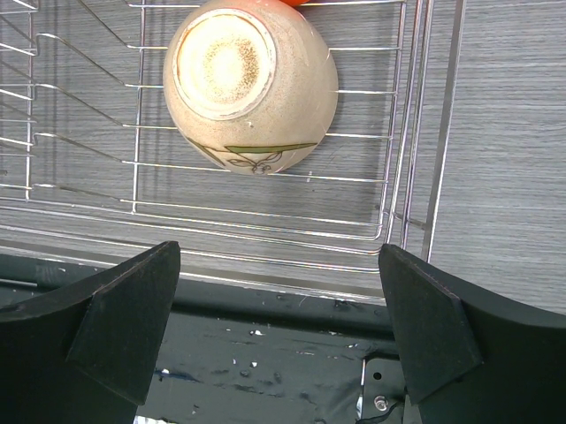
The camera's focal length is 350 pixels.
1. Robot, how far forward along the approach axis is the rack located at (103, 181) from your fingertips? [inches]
The rack located at (103, 181): 6 inches.
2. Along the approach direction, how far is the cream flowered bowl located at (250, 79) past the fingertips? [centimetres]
9 centimetres.
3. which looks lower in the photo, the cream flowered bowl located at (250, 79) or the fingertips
In the photo, the fingertips appear lower than the cream flowered bowl located at (250, 79).
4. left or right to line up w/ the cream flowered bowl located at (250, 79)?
Left for the cream flowered bowl located at (250, 79).
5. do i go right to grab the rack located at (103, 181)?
no
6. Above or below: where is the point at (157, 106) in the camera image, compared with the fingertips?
In the camera image, the point at (157, 106) is above the fingertips.
